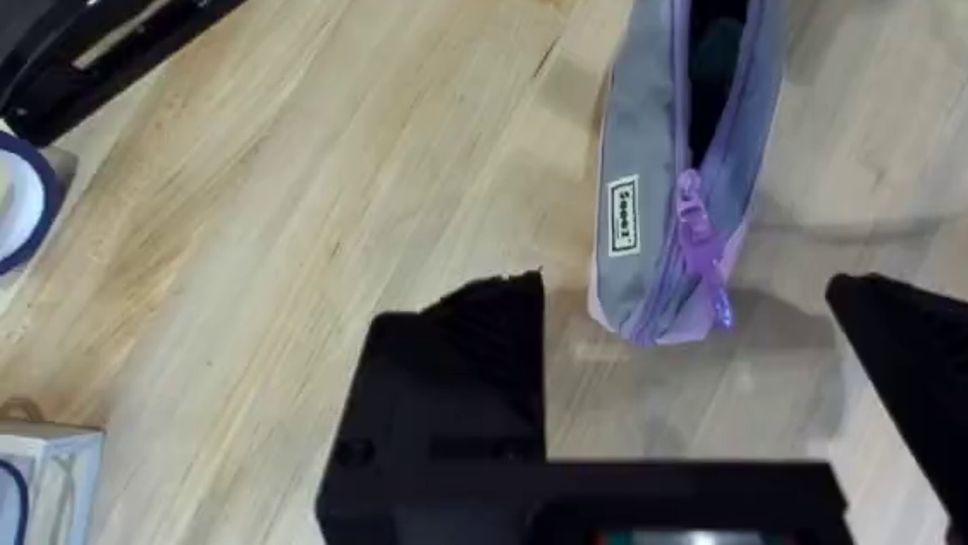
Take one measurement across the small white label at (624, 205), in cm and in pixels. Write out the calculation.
Actual span: about 3.9 cm
Edge pixels: (624, 177), (624, 255)
Span in the image = 255 - 177 = 78 px
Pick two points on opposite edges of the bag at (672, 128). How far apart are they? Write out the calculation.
Actual span: about 8.3 cm
Edge pixels: (604, 115), (763, 146)
Span in the image = sqrt((763 - 604)^2 + (146 - 115)^2) = 162 px
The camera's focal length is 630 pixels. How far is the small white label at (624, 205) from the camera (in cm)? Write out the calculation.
Depth = focal length * actual span / span in the image = 630 * 3.9 / 78 = 31.5 cm
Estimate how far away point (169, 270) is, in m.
0.40
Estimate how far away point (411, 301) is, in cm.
37.5
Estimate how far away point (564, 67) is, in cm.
39.3
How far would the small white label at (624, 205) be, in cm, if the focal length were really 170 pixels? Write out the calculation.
Depth = focal length * actual span / span in the image = 170 * 3.9 / 78 = 8.5 cm
